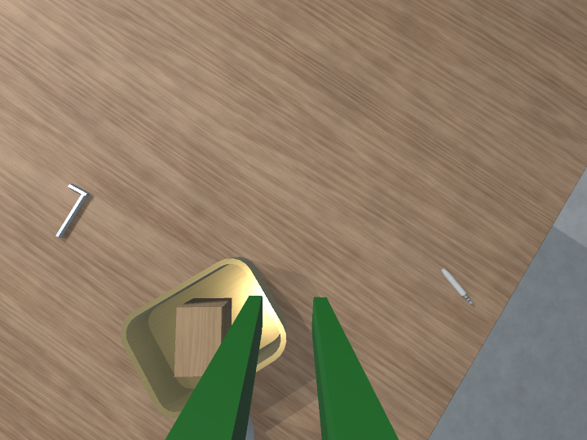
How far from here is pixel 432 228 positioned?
33.6 cm

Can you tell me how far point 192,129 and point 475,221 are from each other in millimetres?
356

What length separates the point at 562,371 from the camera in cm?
104.4

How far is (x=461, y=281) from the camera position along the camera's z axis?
33.1 centimetres

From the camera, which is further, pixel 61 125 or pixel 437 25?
pixel 437 25

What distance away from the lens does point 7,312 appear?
31.4cm

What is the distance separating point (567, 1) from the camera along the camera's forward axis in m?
0.37

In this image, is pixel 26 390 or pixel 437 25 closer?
pixel 26 390

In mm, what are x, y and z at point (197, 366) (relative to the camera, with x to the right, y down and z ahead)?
(-89, 137, 264)

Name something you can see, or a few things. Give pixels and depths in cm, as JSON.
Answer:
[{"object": "block", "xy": [200, 333], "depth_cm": 26.7}, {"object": "tray", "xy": [159, 328], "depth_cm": 31.4}, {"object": "plug", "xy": [455, 284], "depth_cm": 32.4}, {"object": "hex key", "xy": [74, 209], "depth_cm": 32.1}]

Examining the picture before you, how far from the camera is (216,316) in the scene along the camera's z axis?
0.27 m

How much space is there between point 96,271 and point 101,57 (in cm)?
25.9

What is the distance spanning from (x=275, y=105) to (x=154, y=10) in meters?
0.19

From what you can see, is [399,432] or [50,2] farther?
[50,2]

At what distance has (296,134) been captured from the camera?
0.34m

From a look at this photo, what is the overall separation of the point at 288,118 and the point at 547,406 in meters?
1.41

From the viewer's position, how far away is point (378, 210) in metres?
0.34

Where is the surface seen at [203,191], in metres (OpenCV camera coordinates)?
(-0.106, -0.034, 0.333)
